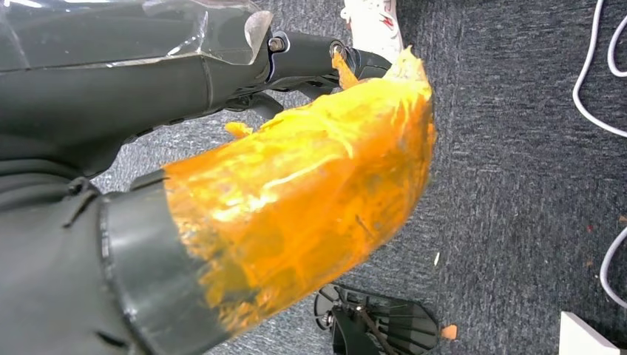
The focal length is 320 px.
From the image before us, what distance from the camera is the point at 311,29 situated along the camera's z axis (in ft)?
2.549
